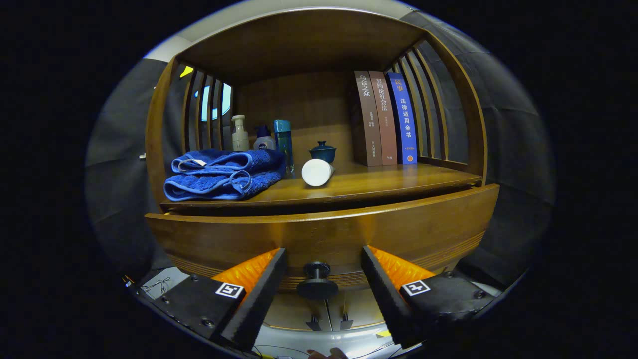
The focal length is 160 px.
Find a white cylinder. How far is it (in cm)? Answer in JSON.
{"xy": [317, 170], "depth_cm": 19.9}
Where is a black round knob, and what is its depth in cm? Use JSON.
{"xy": [317, 288], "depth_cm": 10.3}
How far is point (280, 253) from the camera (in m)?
0.123
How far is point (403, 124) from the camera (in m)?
0.309
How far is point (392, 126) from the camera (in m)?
0.317
